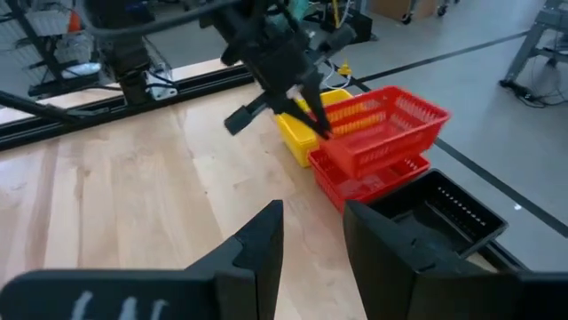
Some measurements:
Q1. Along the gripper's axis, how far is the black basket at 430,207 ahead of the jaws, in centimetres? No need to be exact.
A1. about 28 cm

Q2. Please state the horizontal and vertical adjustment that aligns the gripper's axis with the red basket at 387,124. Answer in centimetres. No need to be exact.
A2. 16 cm right, then 5 cm down

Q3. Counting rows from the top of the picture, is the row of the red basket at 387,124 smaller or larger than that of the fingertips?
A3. smaller

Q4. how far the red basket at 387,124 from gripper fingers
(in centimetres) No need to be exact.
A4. about 41 cm

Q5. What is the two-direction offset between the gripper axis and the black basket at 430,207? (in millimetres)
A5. 204 mm right, then 155 mm down

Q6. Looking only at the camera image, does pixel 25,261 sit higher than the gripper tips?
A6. no

